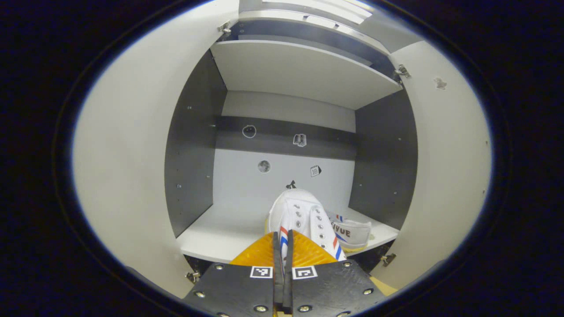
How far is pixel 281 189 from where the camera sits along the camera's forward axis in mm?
368
